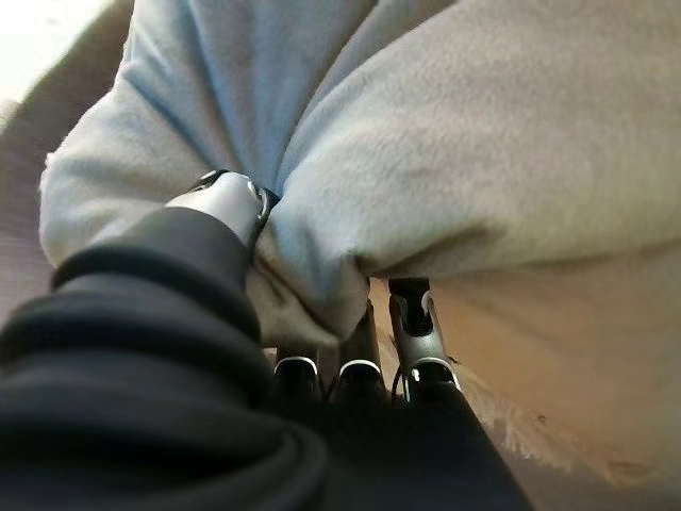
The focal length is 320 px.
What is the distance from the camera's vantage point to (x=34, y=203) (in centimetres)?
57.7

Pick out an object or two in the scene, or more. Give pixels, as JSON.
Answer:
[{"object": "cushion", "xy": [480, 139]}]
